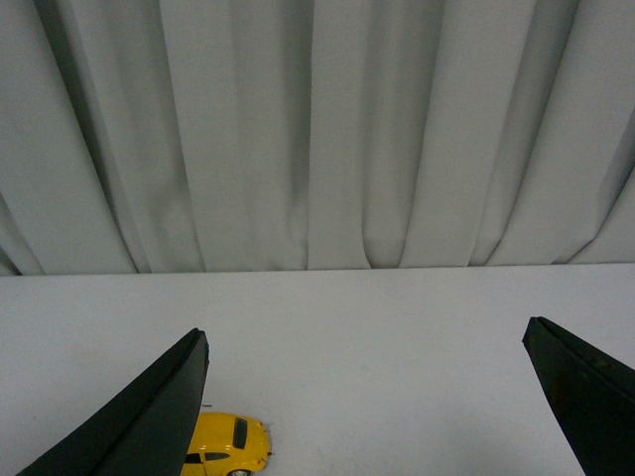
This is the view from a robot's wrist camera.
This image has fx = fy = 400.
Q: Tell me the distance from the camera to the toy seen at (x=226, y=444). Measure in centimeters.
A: 30.7 cm.
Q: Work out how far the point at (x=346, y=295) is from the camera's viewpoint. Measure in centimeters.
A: 52.4 cm.
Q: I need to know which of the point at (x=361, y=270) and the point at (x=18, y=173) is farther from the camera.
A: The point at (x=361, y=270).
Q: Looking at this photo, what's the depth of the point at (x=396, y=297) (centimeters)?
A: 51.9 cm.
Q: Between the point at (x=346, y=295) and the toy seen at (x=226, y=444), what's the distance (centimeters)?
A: 25.9 cm.
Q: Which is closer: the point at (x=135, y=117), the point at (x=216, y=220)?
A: The point at (x=135, y=117).
